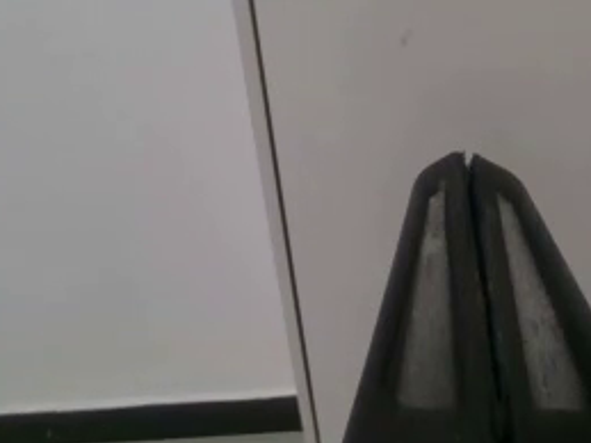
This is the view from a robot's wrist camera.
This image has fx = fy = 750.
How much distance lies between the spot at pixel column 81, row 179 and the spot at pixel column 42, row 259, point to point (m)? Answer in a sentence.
Between the spot at pixel column 81, row 179 and the spot at pixel column 42, row 259, the distance is 0.144 meters.
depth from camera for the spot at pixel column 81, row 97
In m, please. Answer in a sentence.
From where the picture was taken, the spot at pixel column 81, row 97 is about 0.867 meters away.
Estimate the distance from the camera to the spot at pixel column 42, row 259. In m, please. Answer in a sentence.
Seen from the camera, the spot at pixel column 42, row 259 lies at a depth of 1.013 meters.
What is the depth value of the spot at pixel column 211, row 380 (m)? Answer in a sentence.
The spot at pixel column 211, row 380 has a depth from the camera of 1.145 meters.
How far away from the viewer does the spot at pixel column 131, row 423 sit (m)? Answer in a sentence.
From the look of it, the spot at pixel column 131, row 423 is 1.184 meters from the camera.
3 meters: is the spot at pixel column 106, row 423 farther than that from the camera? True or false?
False
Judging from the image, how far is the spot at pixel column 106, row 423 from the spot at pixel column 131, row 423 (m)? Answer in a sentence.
The distance of the spot at pixel column 106, row 423 from the spot at pixel column 131, row 423 is about 0.037 meters.
